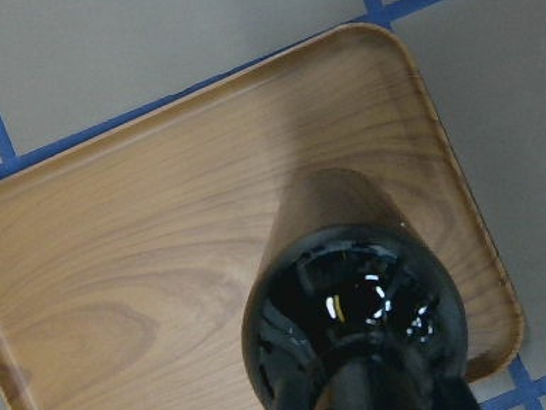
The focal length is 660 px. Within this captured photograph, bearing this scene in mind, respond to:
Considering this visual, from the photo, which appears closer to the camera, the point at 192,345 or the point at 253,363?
the point at 253,363

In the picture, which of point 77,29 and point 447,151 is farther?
point 77,29

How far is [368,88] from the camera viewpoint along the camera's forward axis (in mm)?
385

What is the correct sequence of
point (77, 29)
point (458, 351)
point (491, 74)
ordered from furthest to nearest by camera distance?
point (77, 29) > point (491, 74) > point (458, 351)

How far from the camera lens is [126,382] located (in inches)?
16.62

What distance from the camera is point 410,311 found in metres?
0.187

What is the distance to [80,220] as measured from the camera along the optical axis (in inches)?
16.39

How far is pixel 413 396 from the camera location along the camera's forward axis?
15.2 centimetres

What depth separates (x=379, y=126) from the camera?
38.6 centimetres

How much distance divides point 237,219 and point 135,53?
0.390ft

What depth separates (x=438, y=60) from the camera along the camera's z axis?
1.249 ft

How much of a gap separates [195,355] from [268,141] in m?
0.140

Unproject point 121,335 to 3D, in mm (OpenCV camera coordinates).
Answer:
(-94, 81, 420)

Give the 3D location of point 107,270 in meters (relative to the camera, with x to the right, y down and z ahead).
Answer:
(-0.102, 0.040, 0.417)

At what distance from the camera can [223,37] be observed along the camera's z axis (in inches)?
15.63

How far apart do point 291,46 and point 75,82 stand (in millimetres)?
135

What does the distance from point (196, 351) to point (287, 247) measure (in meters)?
0.231

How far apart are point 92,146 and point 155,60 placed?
0.215ft

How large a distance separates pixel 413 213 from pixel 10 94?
25.9cm

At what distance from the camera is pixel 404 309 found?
0.612 feet

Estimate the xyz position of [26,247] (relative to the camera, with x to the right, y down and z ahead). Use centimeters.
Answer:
(-15.3, 2.6, 42.2)

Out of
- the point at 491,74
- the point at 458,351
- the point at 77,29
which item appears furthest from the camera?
the point at 77,29

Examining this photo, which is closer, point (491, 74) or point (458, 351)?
point (458, 351)
